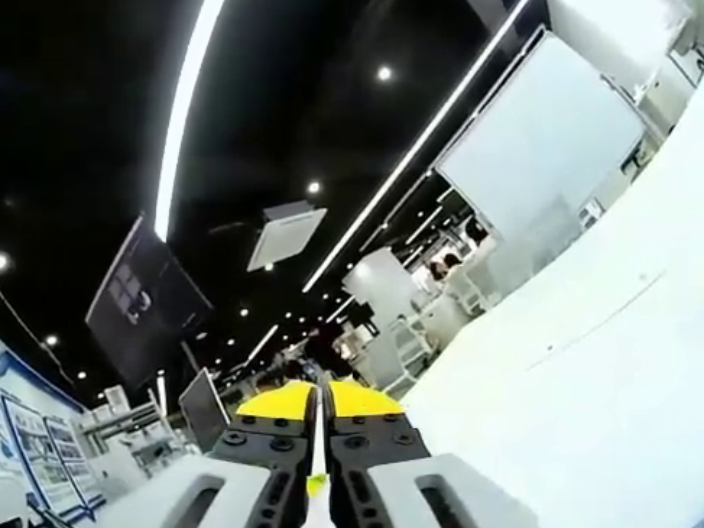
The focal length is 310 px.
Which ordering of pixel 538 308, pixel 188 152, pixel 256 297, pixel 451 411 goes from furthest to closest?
pixel 256 297
pixel 188 152
pixel 538 308
pixel 451 411

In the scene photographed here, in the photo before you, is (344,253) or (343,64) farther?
(344,253)

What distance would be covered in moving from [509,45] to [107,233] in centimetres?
611.7

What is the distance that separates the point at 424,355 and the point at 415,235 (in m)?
2.405

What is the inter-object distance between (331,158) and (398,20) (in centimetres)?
185.1

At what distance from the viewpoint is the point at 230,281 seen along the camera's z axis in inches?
169.35

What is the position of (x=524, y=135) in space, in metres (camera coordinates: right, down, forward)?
(0.772, -0.543, 1.090)

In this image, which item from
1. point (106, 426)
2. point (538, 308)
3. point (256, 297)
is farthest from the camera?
point (256, 297)

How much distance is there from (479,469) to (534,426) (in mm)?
97

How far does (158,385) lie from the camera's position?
413.6 centimetres

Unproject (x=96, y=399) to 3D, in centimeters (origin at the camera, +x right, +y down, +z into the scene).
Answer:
(-479.7, 276.9, 383.7)

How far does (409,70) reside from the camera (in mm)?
3026

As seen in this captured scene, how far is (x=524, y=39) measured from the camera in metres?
3.509

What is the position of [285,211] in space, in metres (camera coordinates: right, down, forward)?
(-0.777, -0.611, 3.466)

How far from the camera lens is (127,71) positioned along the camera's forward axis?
130.5 cm

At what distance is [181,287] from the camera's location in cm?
75.9

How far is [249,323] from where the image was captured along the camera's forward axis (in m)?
5.194

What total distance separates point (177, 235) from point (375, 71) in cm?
279.4

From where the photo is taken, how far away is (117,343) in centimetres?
84.2

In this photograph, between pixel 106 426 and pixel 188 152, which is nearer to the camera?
pixel 188 152

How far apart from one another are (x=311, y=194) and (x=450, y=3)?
306.9 centimetres

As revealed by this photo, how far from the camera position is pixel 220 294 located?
4.404 meters

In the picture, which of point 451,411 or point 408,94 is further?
point 408,94
